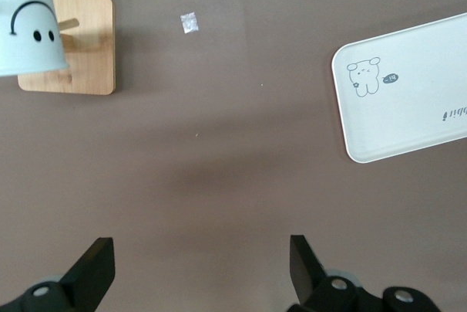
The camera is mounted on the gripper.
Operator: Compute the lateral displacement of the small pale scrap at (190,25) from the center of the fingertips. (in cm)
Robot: Just about 4.4 cm left.
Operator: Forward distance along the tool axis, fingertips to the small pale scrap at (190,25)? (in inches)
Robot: 13.9 in in the pointing direction.
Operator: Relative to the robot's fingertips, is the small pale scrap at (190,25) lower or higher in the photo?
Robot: The small pale scrap at (190,25) is higher in the photo.
